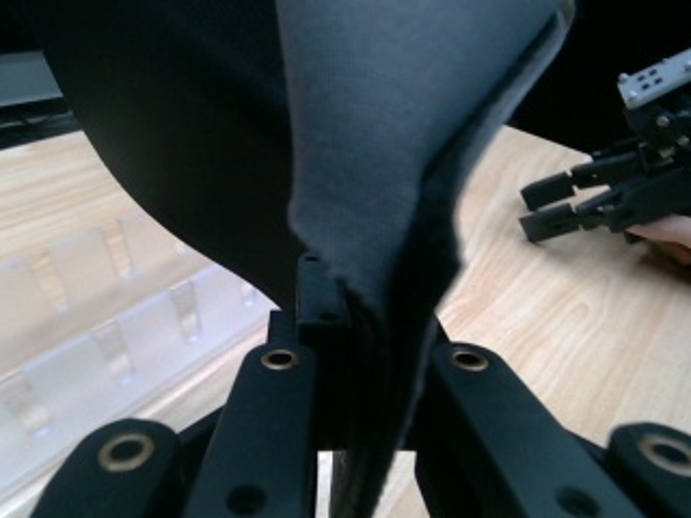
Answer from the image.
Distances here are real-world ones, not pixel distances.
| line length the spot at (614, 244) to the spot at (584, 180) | 9 cm |
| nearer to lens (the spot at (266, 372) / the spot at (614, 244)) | the spot at (266, 372) |
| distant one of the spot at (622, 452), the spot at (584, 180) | the spot at (584, 180) |
